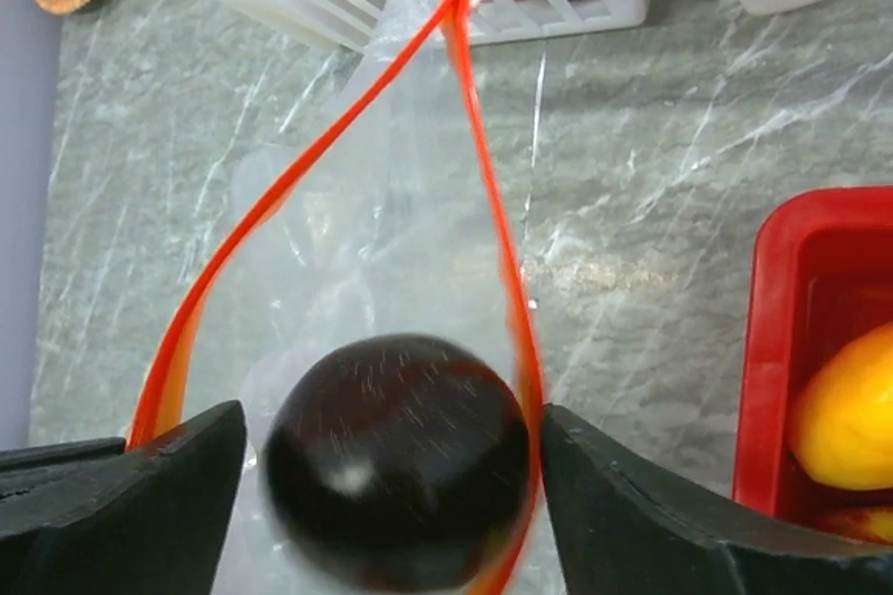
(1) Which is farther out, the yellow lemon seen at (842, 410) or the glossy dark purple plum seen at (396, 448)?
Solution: That would be the yellow lemon.
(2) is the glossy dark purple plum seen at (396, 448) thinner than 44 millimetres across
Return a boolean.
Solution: False
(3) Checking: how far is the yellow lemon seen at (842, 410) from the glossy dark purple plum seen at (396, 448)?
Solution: It comes to 178 millimetres.
